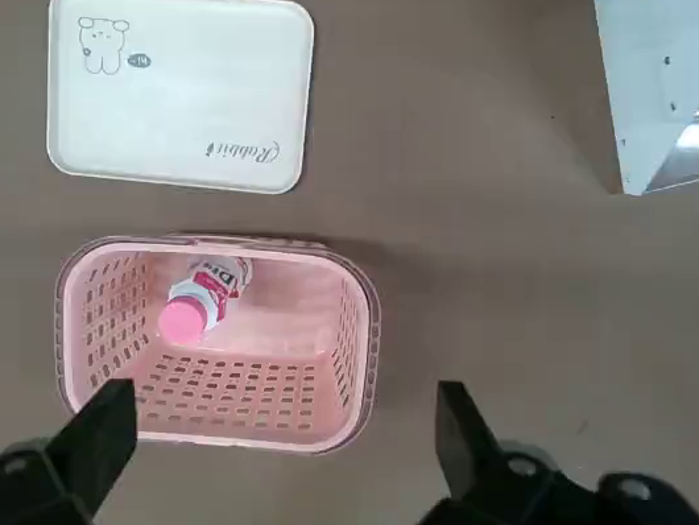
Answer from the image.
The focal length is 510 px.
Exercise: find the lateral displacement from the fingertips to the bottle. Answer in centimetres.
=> left by 9.5
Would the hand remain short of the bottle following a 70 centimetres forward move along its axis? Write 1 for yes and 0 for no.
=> 0
